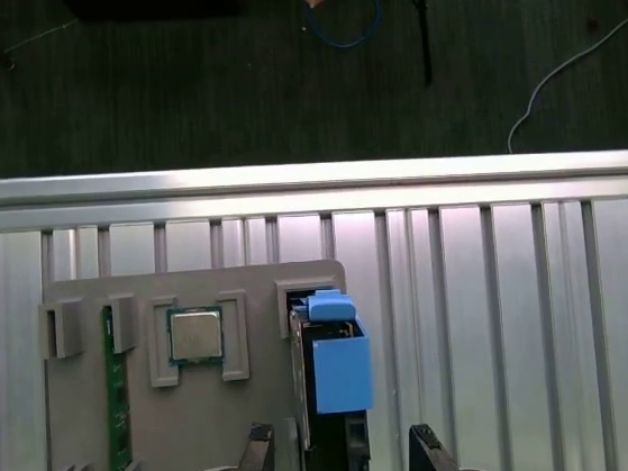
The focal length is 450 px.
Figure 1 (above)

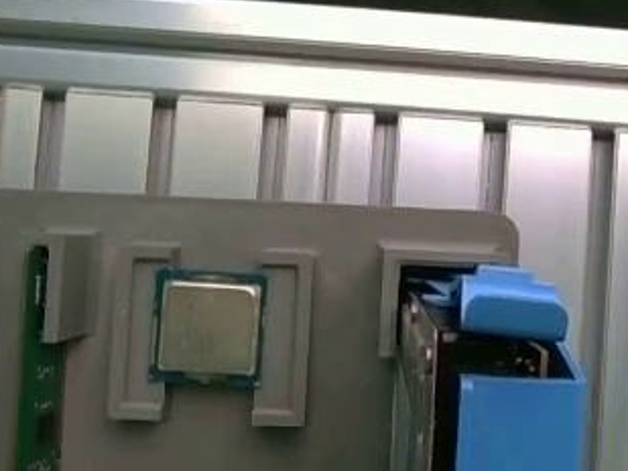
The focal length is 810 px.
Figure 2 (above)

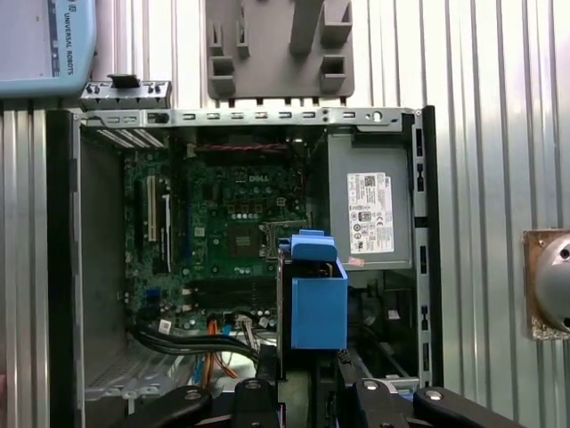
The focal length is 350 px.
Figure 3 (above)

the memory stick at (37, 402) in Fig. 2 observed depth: 27.0cm
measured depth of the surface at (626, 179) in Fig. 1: 33.8cm
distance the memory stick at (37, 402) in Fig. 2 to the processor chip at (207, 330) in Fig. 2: 5.7cm
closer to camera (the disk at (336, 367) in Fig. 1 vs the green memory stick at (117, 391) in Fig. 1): The disk
